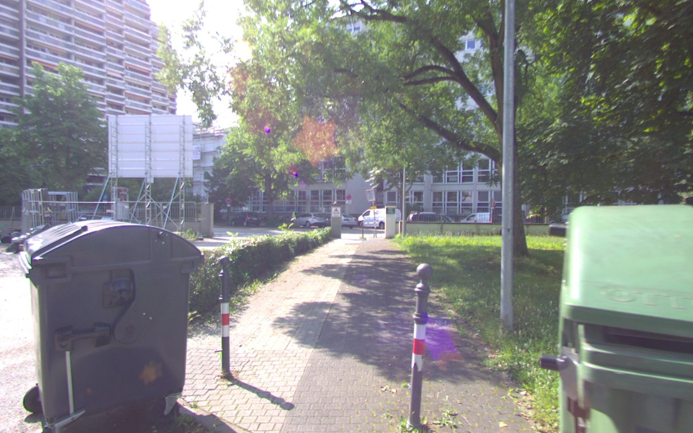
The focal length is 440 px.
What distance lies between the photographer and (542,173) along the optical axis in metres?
10.5

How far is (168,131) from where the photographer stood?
2434 cm

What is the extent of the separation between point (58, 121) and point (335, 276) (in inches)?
1006

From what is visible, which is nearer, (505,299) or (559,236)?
(505,299)

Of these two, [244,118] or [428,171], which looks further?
[428,171]

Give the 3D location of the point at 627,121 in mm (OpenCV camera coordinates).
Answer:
(10067, -3329, 16525)

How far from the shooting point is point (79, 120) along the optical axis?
91.0 ft

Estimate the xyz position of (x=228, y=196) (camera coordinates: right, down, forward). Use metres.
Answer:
(-13.20, -2.17, 48.74)

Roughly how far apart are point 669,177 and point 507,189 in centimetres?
4545

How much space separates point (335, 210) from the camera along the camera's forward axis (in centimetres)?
5881

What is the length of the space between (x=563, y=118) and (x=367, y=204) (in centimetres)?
3739

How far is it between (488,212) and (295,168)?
155 ft

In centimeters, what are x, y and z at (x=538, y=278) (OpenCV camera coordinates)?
(422, 134, 1003)

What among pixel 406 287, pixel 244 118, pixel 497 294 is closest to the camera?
pixel 244 118

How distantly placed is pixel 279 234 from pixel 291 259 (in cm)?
3634

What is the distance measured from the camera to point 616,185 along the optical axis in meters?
13.7

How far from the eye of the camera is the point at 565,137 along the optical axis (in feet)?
51.3

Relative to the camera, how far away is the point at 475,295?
26.4ft

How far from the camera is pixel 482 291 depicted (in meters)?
8.23

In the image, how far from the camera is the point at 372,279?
387 inches

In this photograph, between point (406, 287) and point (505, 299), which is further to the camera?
point (406, 287)

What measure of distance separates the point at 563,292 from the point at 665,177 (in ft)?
20.4

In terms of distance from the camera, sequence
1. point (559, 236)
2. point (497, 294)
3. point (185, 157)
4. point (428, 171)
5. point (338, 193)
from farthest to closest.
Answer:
point (338, 193), point (185, 157), point (428, 171), point (559, 236), point (497, 294)
